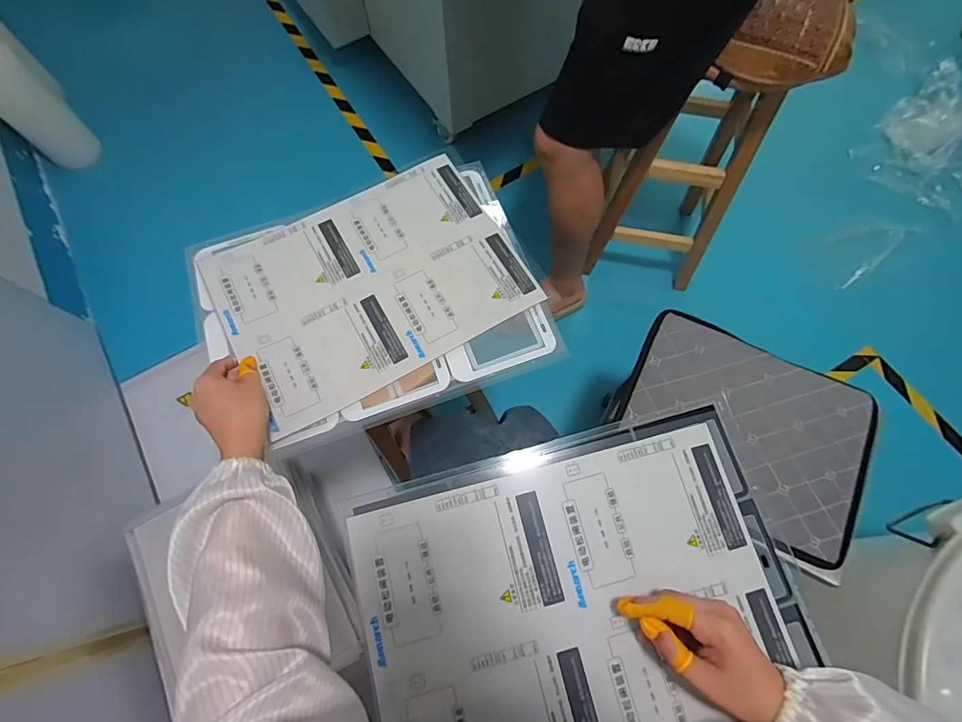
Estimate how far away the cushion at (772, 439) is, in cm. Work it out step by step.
Edges: (624, 390), (862, 493)
True size ≈ 38.1 cm
Size in pixels = √((862 - 624)² + (493 - 390)²) = 259 px
Focal length ≈ 440 px
Distance from the camera = focal length × true size / size in pixels = 440 × 38.1 / 259 = 64.7 cm
